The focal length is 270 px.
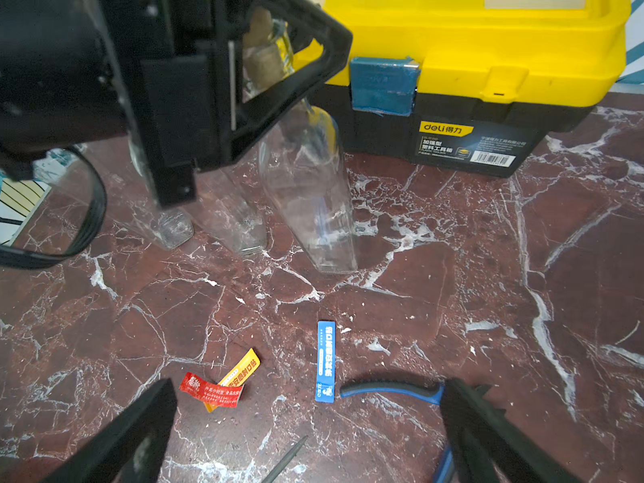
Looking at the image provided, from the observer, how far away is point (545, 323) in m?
0.303

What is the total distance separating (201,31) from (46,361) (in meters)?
0.518

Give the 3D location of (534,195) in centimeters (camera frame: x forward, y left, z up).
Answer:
(35.4, -26.4, 5.4)

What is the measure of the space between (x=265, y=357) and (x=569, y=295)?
34.4 cm

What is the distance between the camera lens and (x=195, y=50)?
0.068m

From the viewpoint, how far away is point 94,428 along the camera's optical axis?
327 mm

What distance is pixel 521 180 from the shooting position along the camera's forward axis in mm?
364

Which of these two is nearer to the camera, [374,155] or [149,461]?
[149,461]

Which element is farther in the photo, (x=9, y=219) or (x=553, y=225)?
(x=9, y=219)

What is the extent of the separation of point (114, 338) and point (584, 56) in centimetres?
57.6

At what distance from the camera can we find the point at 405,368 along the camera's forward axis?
30.5 cm

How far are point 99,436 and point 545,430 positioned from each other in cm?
35.7

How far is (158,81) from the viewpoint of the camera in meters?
0.064

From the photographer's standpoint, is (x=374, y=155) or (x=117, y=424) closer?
(x=117, y=424)

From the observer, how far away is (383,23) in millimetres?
244

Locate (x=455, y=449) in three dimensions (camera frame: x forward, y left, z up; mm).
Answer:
(91, -43, -62)

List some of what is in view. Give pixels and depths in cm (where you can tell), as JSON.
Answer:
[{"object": "blue label strip", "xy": [325, 361], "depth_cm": 31.8}, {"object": "clear glass bottle", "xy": [313, 209]}]

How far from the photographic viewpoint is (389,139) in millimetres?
361
